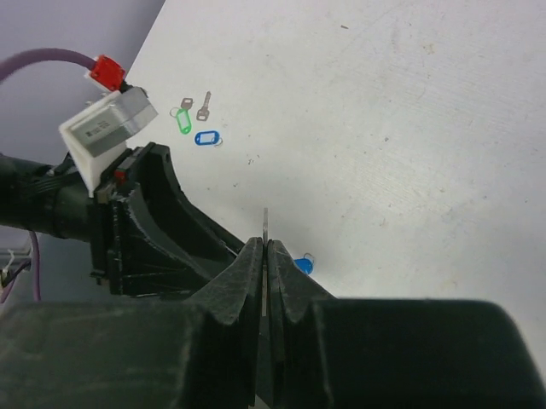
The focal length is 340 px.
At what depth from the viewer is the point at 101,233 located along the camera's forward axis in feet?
0.798

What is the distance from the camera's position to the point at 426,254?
15.30 inches

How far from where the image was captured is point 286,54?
1.700ft

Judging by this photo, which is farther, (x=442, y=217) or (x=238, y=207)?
(x=238, y=207)

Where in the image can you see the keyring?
(304, 265)

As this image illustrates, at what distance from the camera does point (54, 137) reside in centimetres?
67.9

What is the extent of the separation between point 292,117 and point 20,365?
19.29 inches

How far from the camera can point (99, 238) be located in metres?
0.246

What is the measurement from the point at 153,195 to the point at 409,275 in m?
0.298

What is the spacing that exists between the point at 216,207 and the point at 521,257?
0.397m

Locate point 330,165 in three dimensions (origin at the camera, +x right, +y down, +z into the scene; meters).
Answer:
(0.081, -0.051, 0.458)

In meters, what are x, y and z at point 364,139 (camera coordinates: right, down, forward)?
(0.123, -0.085, 0.443)

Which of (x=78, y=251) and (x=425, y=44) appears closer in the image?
(x=425, y=44)

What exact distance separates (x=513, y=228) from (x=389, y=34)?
0.954 feet

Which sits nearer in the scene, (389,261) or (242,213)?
(389,261)

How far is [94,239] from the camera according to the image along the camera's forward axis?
9.77 inches

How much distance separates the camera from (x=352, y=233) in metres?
0.430

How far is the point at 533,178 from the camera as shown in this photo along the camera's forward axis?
0.355 metres
